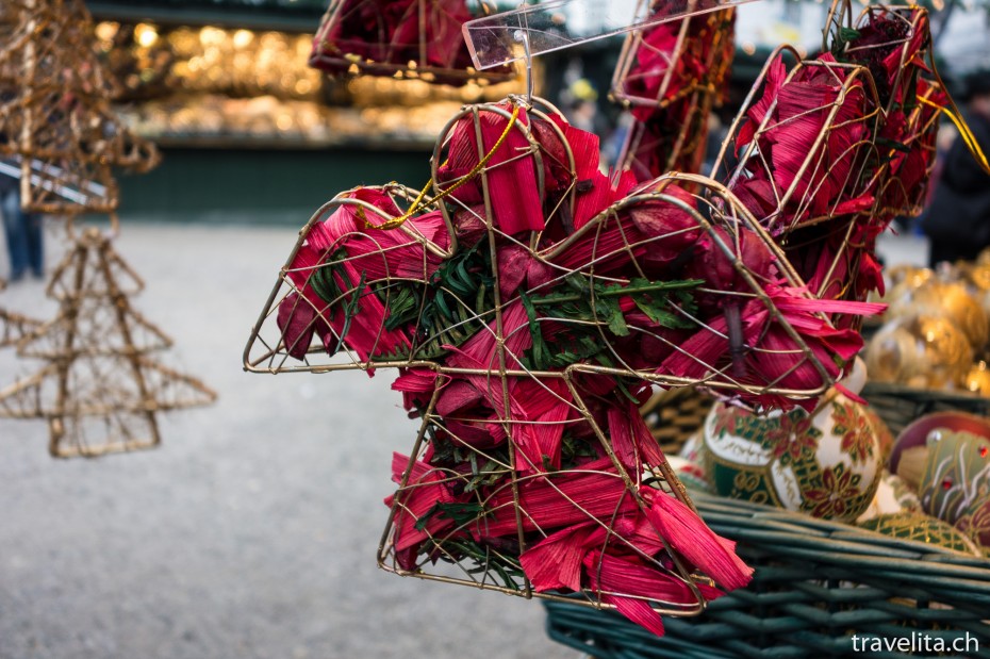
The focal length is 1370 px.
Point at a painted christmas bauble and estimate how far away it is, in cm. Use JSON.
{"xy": [795, 458], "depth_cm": 57.0}
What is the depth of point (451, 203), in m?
0.462
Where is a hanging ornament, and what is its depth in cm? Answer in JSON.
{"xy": [547, 353], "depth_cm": 45.6}
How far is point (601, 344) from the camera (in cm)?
45.1
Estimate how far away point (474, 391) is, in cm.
46.3
